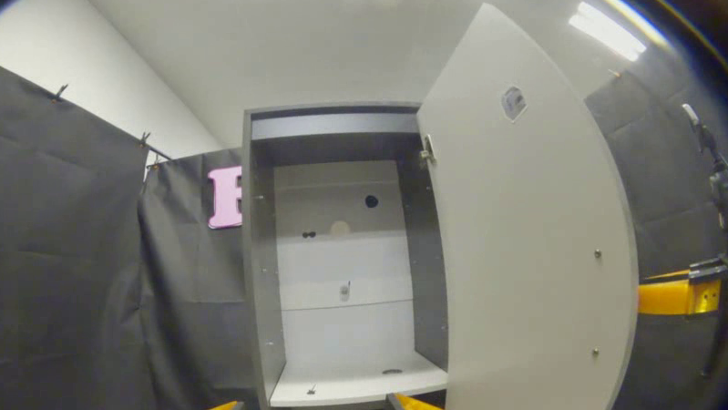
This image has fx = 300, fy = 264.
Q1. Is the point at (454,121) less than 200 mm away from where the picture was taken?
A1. no

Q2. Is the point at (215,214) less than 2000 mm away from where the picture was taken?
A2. yes

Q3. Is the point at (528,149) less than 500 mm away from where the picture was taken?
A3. yes

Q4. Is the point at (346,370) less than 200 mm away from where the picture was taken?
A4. no

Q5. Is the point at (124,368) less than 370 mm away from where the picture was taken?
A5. no

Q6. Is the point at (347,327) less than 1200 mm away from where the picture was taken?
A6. yes

